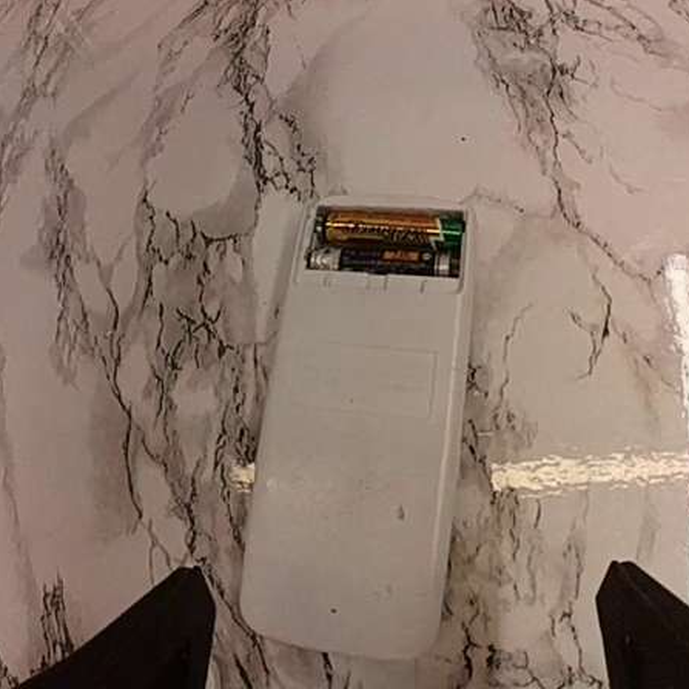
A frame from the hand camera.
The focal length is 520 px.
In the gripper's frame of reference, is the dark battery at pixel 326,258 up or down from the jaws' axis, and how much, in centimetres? up: 4.4 cm
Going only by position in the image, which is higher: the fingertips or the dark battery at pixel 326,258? the dark battery at pixel 326,258
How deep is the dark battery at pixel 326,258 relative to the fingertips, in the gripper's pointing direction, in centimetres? 8.2 cm
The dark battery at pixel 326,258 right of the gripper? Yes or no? no
